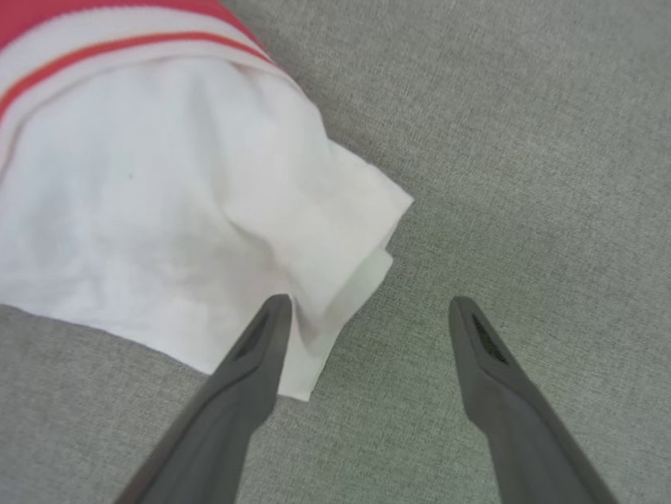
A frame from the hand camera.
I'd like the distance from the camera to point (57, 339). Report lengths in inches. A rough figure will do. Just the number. 6
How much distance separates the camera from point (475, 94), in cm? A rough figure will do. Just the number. 19
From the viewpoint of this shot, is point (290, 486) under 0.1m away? nope
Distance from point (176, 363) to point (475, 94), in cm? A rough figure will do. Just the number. 18
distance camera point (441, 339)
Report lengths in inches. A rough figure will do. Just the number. 7
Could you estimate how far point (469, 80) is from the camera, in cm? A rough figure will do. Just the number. 19
